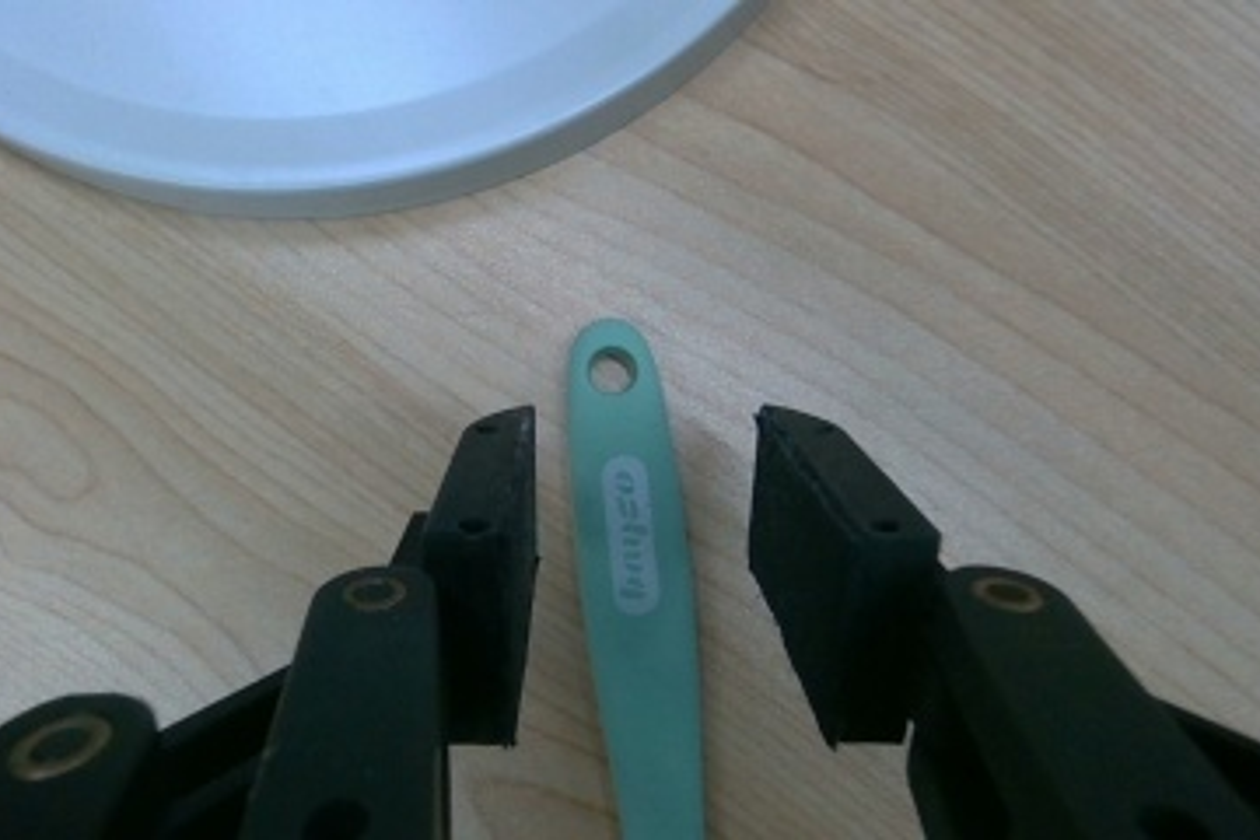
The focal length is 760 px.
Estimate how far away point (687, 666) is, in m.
0.122
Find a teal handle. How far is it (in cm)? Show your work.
Position in the image: (624, 463)
Edges: (583, 586), (691, 574)
Size in the image = √((691 - 583)² + (586 - 574)²) = 109 px
True size ≈ 1.8 cm
Distance = focal length · true size / size in the image = 760 · 1.8 / 109 = 12.6 cm
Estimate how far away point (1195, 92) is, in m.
0.132
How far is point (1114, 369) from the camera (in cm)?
12.9
